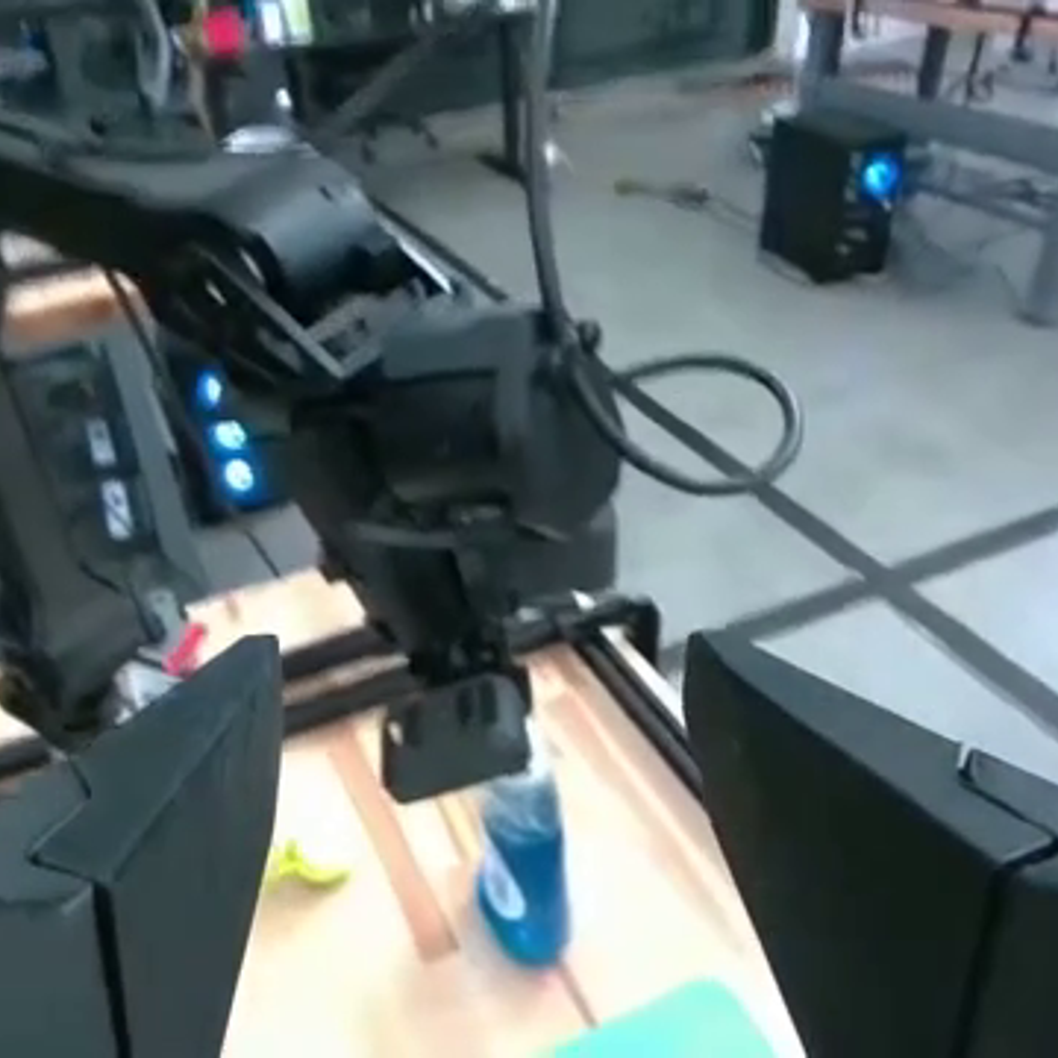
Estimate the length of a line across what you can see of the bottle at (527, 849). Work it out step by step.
Real size ≈ 4.3 cm
Opposite edges: (485, 853), (562, 847)
Size in the image = √((562 - 485)² + (853 - 847)²) = 77 px
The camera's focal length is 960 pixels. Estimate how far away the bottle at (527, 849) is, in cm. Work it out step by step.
Depth = focal length × real size / size in the image = 960 × 4.3 / 77 = 53.6 cm
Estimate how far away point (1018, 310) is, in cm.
311.2
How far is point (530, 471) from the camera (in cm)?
29.4
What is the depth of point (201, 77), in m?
4.10
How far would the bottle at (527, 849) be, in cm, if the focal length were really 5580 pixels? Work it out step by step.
Depth = focal length × real size / size in the image = 5580 × 4.3 / 77 = 311.6 cm
